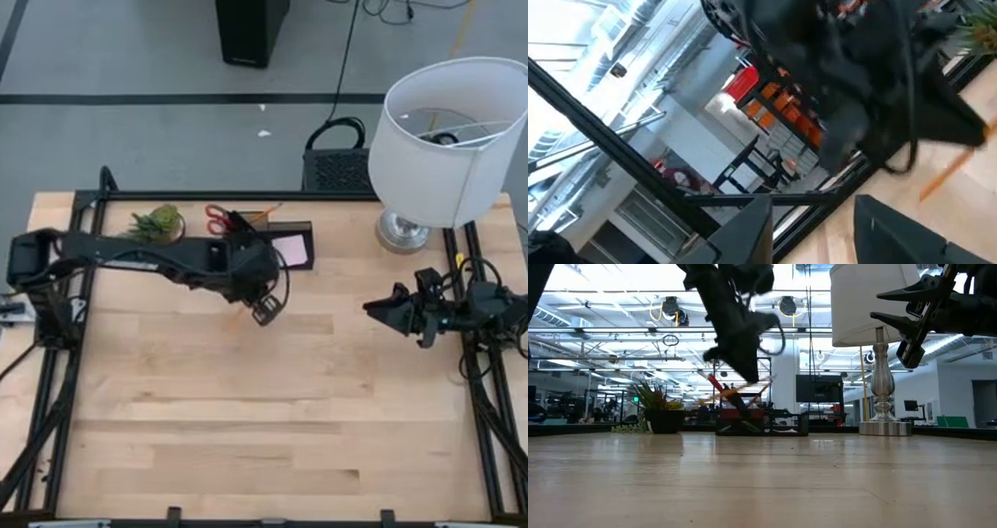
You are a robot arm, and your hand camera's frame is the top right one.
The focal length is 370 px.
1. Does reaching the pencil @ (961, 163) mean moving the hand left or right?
right
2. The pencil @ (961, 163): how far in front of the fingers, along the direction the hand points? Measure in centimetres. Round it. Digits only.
35
